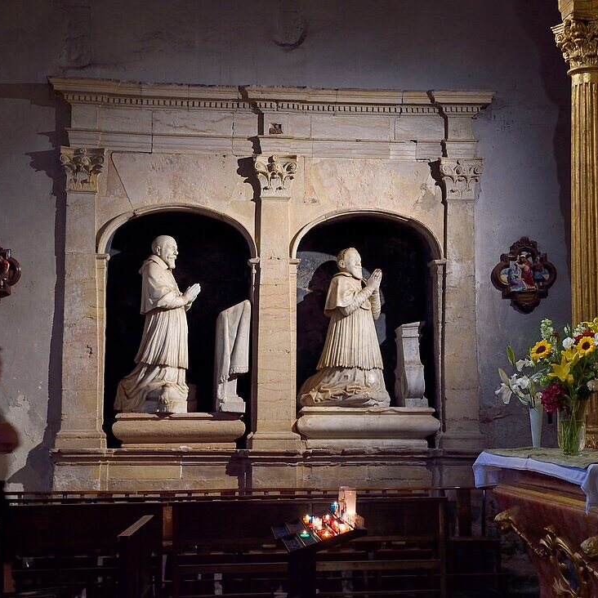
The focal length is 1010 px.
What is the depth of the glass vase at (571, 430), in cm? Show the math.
Endpoints: (567, 400), (564, 454)
True size ≈ 27.9 cm
Size in pixels = √((567 - 564)² + (454 - 400)²) = 54 px
Depth = focal length · true size / size in pixels = 1010 · 27.9 / 54 = 521.8 cm
